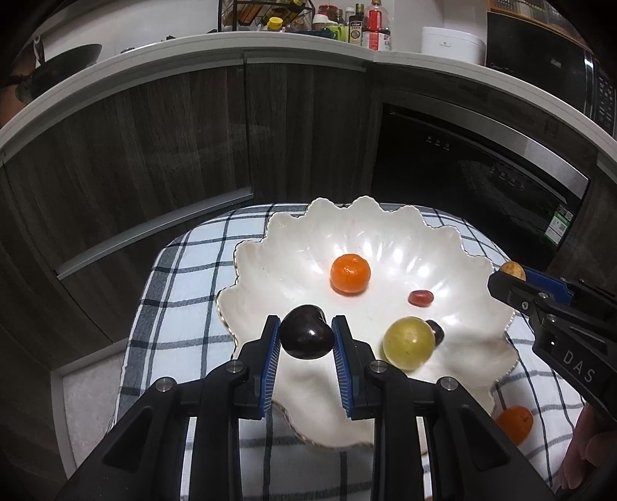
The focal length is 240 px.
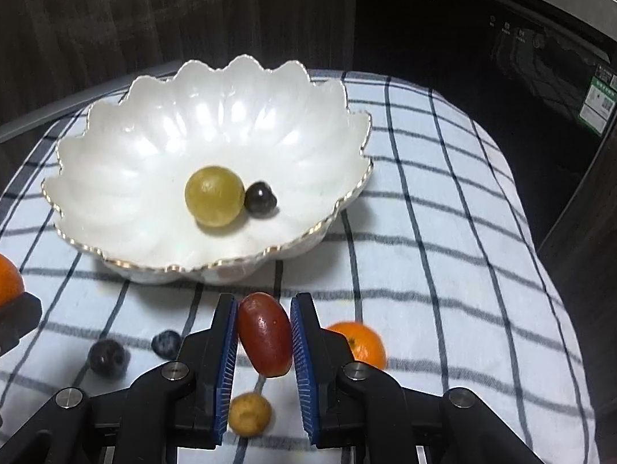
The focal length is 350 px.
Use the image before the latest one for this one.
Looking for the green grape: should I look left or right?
right
